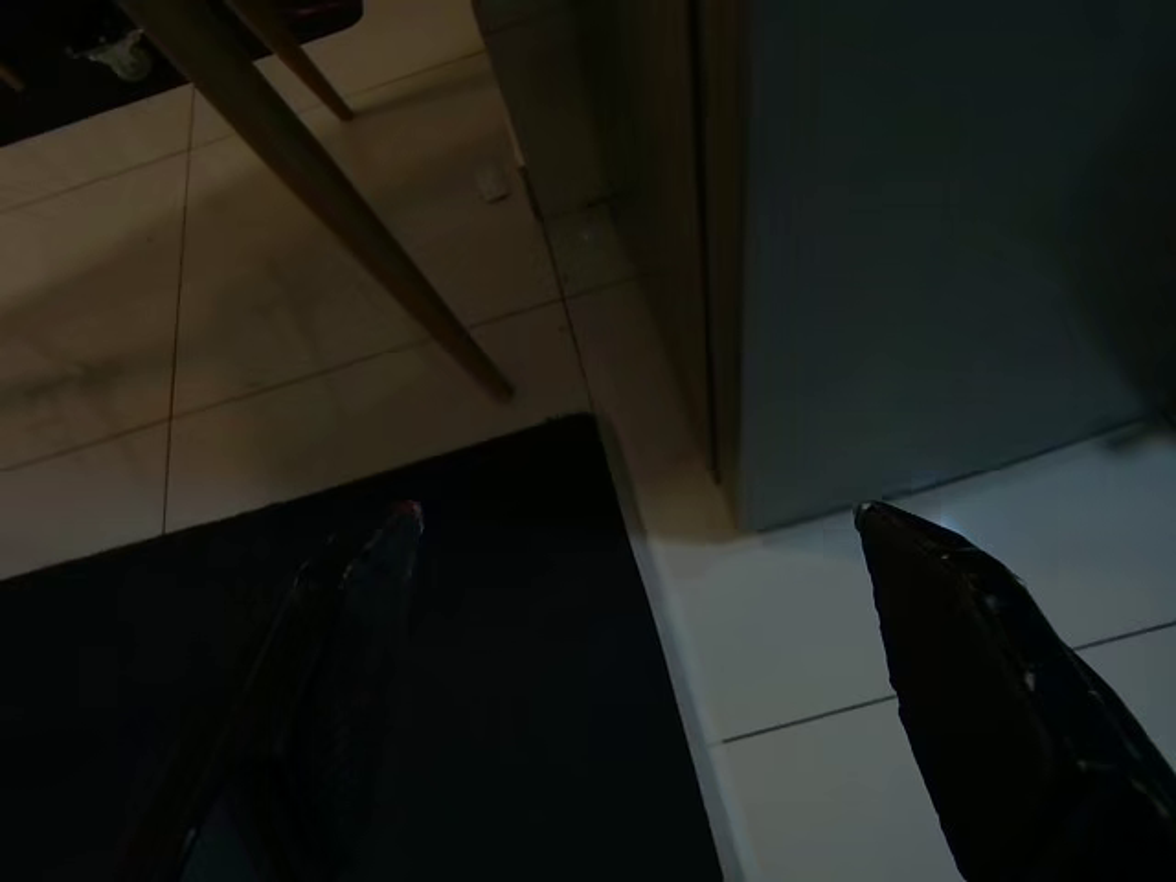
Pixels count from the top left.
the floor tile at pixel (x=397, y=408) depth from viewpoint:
35in
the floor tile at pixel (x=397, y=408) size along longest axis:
20in
